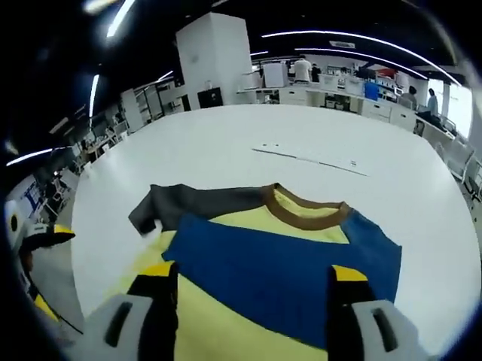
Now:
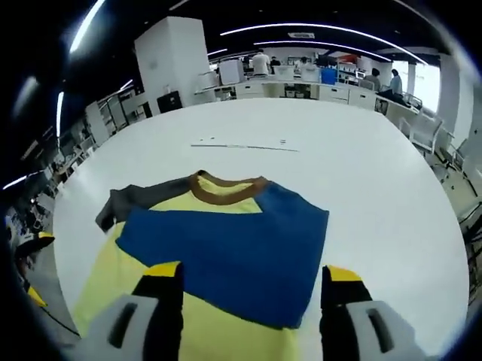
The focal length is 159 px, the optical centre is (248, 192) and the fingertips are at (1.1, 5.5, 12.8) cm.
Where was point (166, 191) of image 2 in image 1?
[232, 201]
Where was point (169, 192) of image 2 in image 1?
[236, 203]
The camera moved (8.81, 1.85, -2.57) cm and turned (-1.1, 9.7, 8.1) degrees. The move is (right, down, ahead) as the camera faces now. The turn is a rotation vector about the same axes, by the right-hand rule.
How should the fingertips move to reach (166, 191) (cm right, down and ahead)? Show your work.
Same point in image 1: (232, 201)
Lens distortion: too large to triangulate
Estimated depth ≈ 27.9 cm
Right of the camera ≈ -15.9 cm
Down from the camera ≈ -0.3 cm
From the fingertips = (right, down, depth) - fingertips = (-15.9, -0.3, 27.9) - (1.1, 5.5, 12.8) = (-17.0, -5.8, 15.1) cm
Between the fingers? no
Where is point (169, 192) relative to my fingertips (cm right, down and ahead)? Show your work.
Same point in image 1: (236, 203)
Lens distortion: too large to triangulate
Estimated depth ≈ 27.5 cm
Right of the camera ≈ -15.2 cm
Down from the camera ≈ 0.0 cm
From the fingertips = (right, down, depth) - fingertips = (-15.2, 0.0, 27.5) - (1.1, 5.5, 12.8) = (-16.3, -5.5, 14.7) cm
Between the fingers? no
